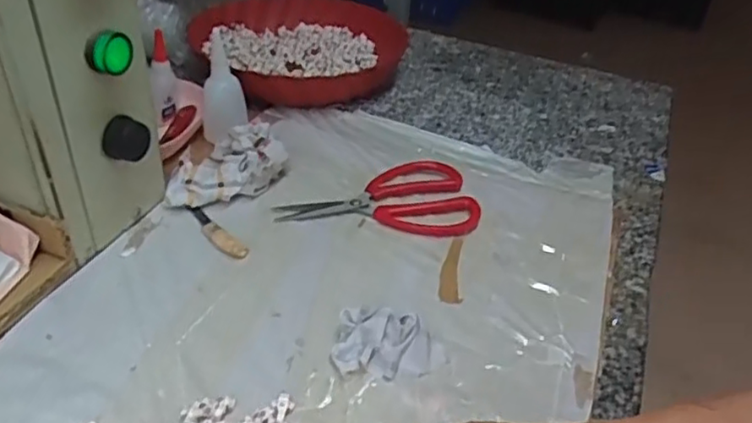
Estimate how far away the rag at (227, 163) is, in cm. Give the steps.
Opposite edges: (165, 199), (283, 145)
Physical size ≈ 10.9 cm
Apparent size = √((283 − 165)² + (199 − 145)²) = 130 px
Focal length ≈ 640 px
Distance = focal length × physical size / apparent size = 640 × 10.9 / 130 = 53.7 cm
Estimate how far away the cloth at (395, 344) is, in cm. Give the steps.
Opposite edges: (331, 348), (446, 362)
Physical size ≈ 7.2 cm
Apparent size = √((446 − 331)² + (362 − 348)²) = 116 px
Distance = focal length × physical size / apparent size = 640 × 7.2 / 116 = 39.7 cm
